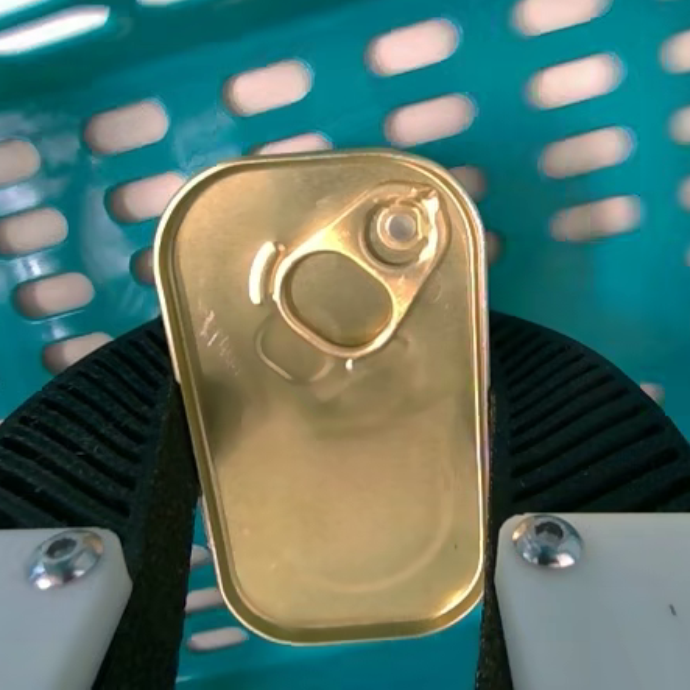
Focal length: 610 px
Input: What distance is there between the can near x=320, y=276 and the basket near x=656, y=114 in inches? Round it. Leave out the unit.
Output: 4
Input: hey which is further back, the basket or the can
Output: basket
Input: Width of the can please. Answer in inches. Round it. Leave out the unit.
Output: 2
